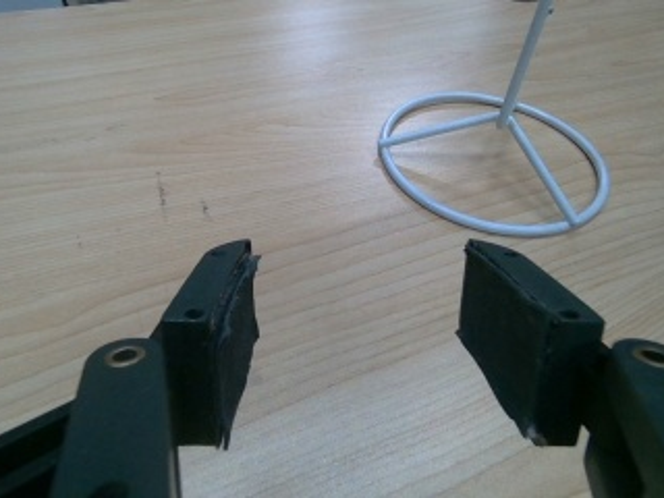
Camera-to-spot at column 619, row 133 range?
31.2 cm
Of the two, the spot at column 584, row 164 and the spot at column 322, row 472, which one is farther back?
the spot at column 584, row 164
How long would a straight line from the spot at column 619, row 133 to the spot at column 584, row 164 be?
5.3 cm
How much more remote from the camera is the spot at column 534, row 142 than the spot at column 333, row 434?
13.3 cm
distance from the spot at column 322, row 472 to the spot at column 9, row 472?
11.6 cm
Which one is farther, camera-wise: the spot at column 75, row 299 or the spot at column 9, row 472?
the spot at column 75, row 299
